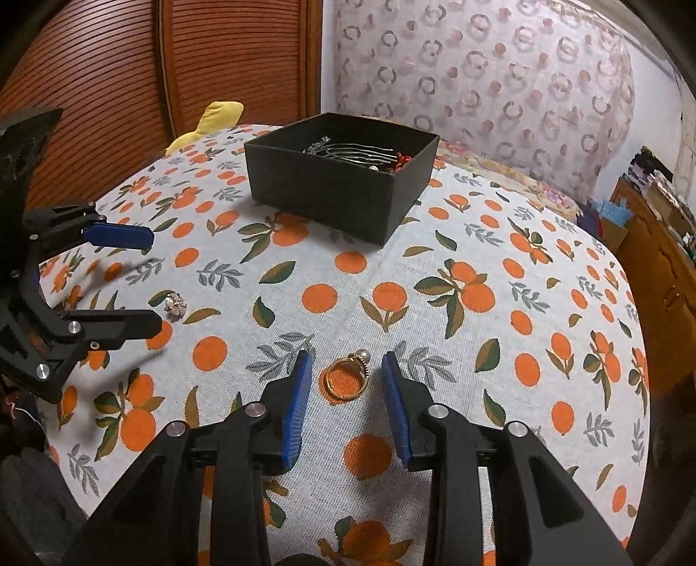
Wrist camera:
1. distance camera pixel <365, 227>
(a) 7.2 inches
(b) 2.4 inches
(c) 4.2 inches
a
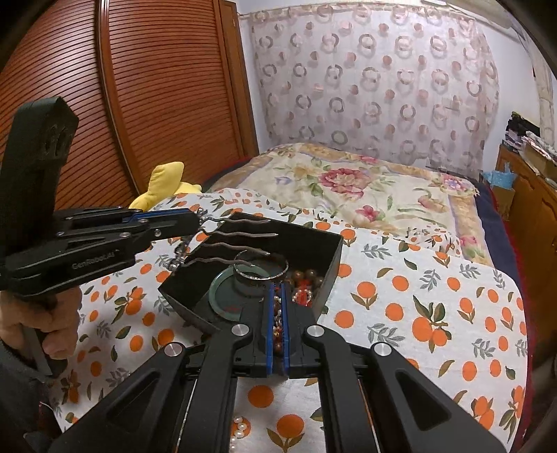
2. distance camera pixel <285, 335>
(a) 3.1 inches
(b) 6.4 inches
a
